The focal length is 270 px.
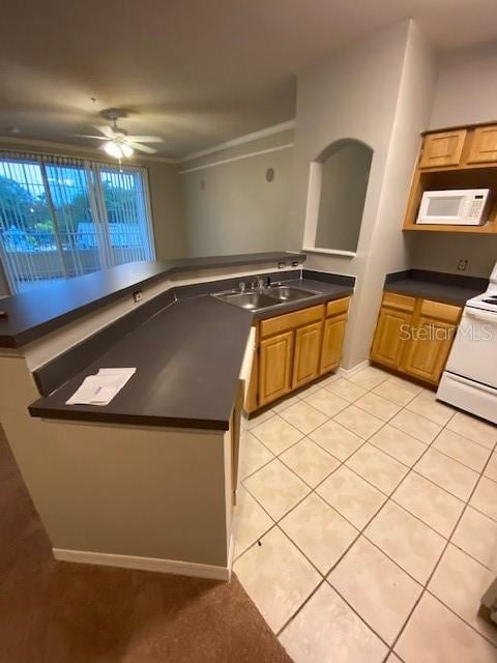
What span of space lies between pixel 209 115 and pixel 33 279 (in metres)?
4.02

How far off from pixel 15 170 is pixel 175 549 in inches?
226

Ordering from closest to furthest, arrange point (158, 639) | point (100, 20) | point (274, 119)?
point (158, 639) → point (100, 20) → point (274, 119)

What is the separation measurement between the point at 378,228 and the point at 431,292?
740 millimetres

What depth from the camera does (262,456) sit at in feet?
6.12

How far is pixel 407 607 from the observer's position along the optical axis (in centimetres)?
114

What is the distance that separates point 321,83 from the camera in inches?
90.0

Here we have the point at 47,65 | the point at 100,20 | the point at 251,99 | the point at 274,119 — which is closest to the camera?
the point at 100,20

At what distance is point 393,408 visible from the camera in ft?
7.72

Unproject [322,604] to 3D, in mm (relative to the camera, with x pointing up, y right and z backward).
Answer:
(-1137, 308, -1142)

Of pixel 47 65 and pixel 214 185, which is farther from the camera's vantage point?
pixel 214 185

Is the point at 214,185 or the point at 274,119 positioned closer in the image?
the point at 274,119

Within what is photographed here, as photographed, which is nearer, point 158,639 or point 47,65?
point 158,639

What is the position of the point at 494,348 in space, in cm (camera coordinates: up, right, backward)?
(-13, 183, -204)

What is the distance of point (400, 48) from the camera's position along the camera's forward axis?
6.08 feet

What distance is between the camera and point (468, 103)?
2.18 metres

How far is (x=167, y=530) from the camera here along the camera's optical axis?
1120 millimetres

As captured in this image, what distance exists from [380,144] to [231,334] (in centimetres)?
190

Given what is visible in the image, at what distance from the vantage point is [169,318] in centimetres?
169

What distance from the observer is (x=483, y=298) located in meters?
2.18

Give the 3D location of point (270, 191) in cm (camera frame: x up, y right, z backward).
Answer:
(204, 32, -398)

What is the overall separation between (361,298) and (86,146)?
17.6 feet

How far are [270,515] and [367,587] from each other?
20.0 inches
